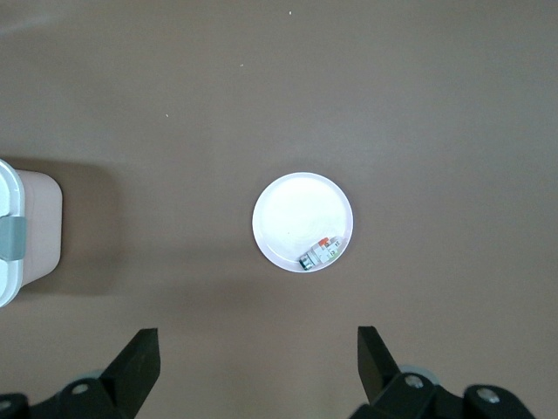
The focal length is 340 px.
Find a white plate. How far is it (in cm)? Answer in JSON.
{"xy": [293, 214], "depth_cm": 63.3}
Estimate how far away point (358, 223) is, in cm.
63.5
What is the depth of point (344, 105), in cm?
62.2
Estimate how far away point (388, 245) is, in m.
0.636
